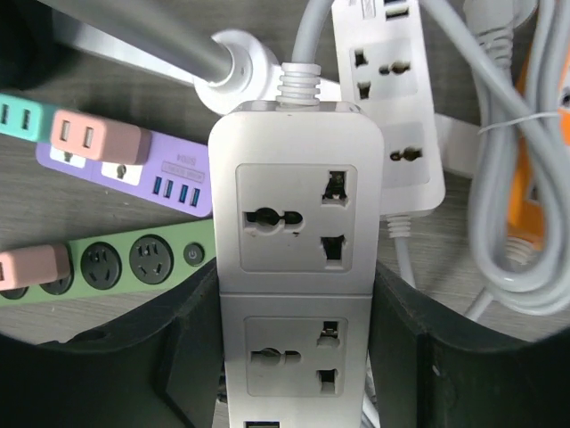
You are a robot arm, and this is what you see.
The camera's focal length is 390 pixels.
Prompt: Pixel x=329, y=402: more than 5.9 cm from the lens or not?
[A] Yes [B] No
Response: A

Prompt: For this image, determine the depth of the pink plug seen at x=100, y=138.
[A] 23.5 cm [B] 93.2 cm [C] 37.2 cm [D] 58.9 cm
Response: A

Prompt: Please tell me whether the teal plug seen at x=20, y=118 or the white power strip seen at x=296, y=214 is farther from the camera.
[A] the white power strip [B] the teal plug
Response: B

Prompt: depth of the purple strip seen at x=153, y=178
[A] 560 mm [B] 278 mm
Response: B

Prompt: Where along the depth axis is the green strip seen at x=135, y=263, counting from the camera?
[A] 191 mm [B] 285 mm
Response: B

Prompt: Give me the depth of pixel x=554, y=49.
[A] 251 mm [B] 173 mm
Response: B

